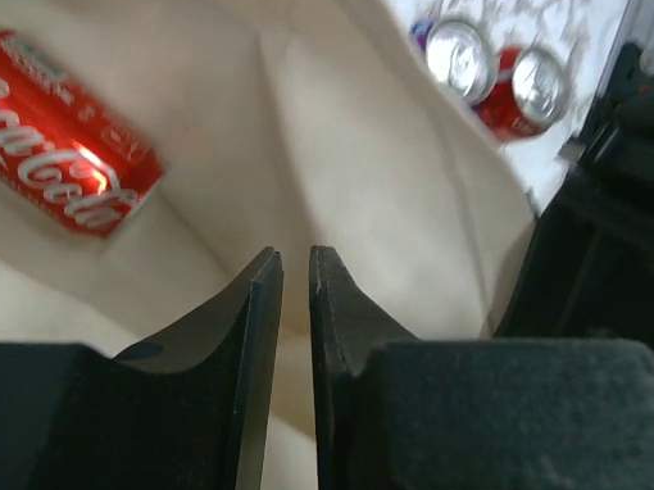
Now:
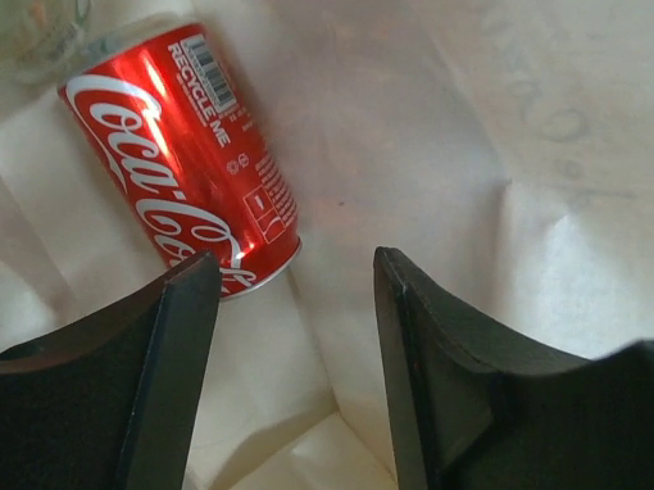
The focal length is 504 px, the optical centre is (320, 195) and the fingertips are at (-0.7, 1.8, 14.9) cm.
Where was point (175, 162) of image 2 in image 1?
[35, 124]
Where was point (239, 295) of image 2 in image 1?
[129, 215]
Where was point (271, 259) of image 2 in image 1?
[142, 178]
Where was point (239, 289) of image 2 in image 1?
[127, 210]
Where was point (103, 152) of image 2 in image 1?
out of view
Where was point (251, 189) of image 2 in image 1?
[105, 129]
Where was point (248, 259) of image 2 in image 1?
[124, 181]
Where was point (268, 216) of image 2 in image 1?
[127, 146]
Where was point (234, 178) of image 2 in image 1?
[88, 124]
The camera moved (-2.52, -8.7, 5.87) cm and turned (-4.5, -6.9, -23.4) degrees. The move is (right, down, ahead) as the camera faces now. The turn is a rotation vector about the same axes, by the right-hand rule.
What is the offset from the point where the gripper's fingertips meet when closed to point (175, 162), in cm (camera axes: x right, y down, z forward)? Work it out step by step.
Match in image 1: (35, 124)
Lens distortion: small
Corrected for the turn = (35, 124) rotated by (4.5, 6.9, 23.4) degrees = (160, -4)
Parallax in y = -4 − 162 = -166 px
Pixels from centre = -4 − 195 = -199 px
Depth = (focal length × move down − pixels from centre × move ahead) / parallax = (504 × (-8.7) − (-199) × 5.87) / (-166) = (-4384.8 − (-1168.13)) / (-166) = -3216.67 / (-166) = 19.4 cm
Right of the camera = (x − centre x) × depth / focal length = (175 − 320) × 19.4 / 504 = -5.6 cm
Down from the camera = (y − centre y) × depth / focal length = (162 − 195) × 19.4 / 504 = -1.3 cm
From the fingertips = (right, down, depth) − fingertips = (-5.6, -1.3, 19.4) − (-0.7, 1.8, 14.9) = (-4.9, -3.1, 4.5) cm
Would the fingertips close on that exact spot? no
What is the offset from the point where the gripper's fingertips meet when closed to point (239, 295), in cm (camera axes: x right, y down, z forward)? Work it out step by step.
Match in image 1: (129, 215)
Lens distortion: small
Corrected for the turn = (129, 215) rotated by (4.5, 6.9, 23.4) degrees = (209, 113)
Parallax in y = 113 − 295 = -182 px
Pixels from centre = 113 − 195 = -82 px
Depth = (focal length × move down − pixels from centre × move ahead) / parallax = (504 × (-8.7) − (-82) × 5.87) / (-182) = (-4384.8 − (-481.34)) / (-182) = -3903.46 / (-182) = 21.4 cm
Right of the camera = (x − centre x) × depth / focal length = (239 − 320) × 21.4 / 504 = -3.4 cm
Down from the camera = (y − centre y) × depth / focal length = (295 − 195) × 21.4 / 504 = 4.2 cm
From the fingertips = (right, down, depth) − fingertips = (-3.4, 4.2, 21.4) − (-0.7, 1.8, 14.9) = (-2.7, 2.4, 6.5) cm
Would the fingertips close on that exact spot? no
